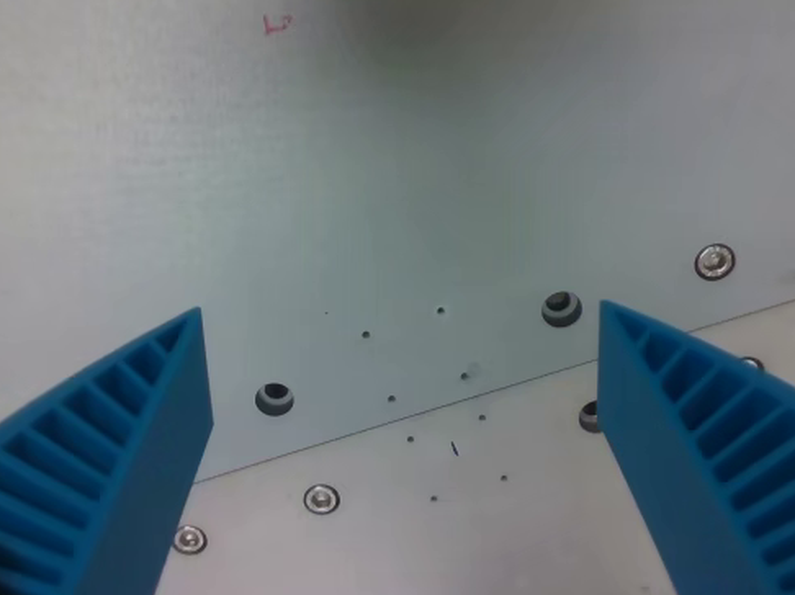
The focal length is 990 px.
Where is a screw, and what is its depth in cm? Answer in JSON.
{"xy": [714, 260], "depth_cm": 48.7}
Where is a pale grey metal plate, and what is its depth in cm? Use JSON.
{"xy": [357, 149], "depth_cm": 45.6}
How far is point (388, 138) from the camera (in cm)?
45.5
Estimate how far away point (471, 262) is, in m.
0.484
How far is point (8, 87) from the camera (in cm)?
44.1
